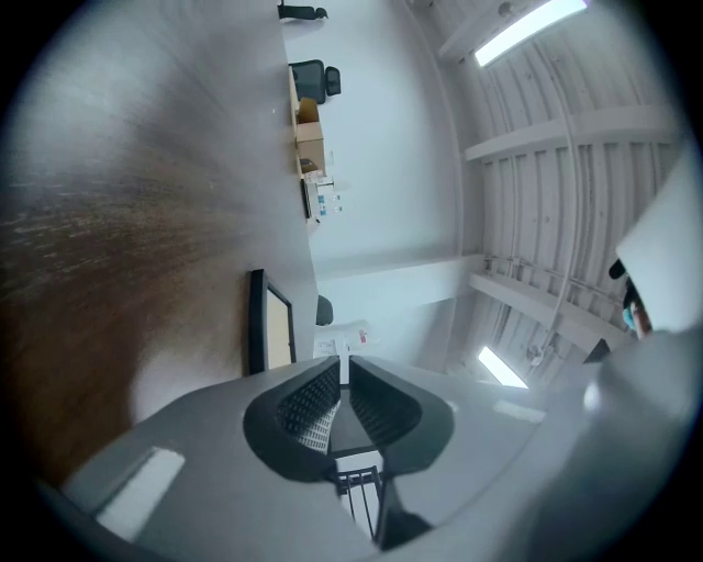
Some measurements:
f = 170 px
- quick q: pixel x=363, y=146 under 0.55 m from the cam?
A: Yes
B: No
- B
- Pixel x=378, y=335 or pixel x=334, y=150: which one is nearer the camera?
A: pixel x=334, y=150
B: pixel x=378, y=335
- A
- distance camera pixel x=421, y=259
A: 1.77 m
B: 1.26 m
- A
